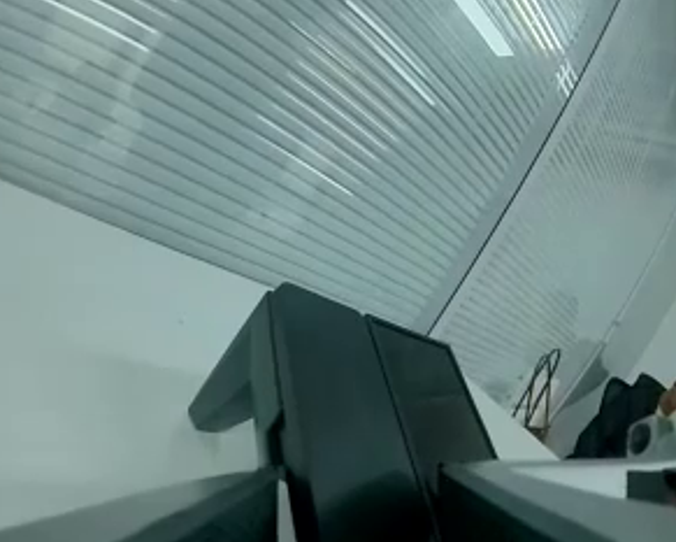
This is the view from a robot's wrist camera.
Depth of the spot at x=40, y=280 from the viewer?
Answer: I'd say 23.3 centimeters.
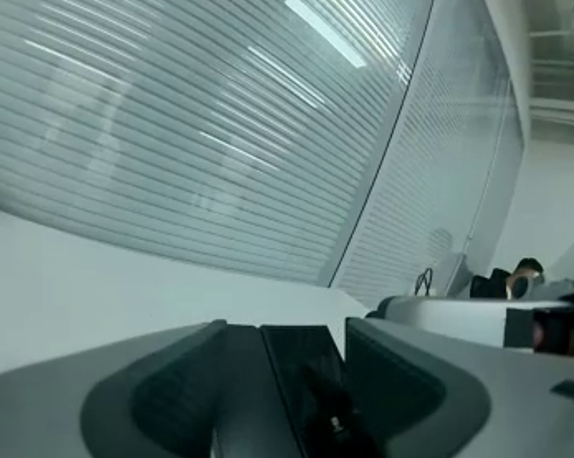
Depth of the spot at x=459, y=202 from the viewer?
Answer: I'd say 109.3 centimeters.
